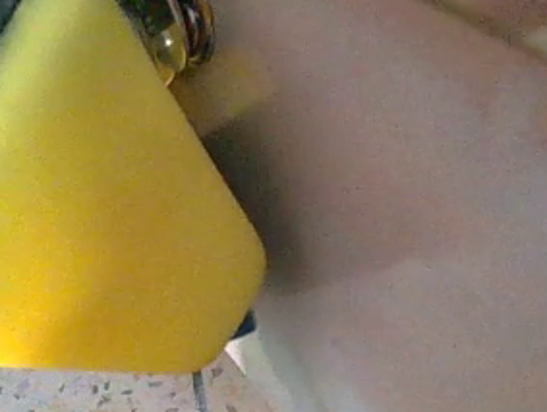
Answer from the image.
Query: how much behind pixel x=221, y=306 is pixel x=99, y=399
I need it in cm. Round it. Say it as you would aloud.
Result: Ten centimetres
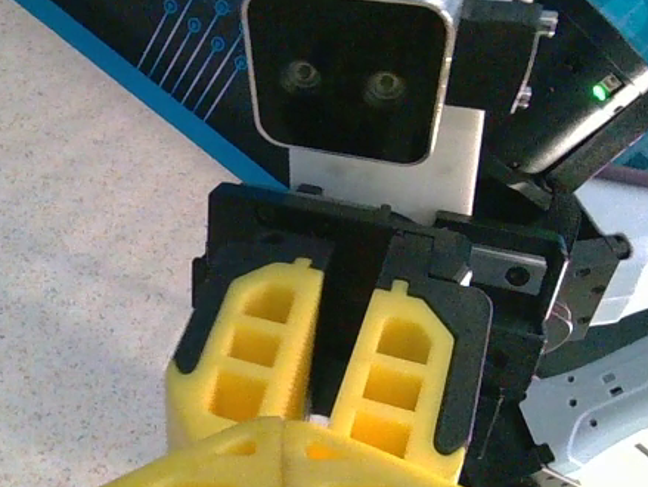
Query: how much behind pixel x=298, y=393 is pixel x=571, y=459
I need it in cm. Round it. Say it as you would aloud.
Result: Twenty-eight centimetres
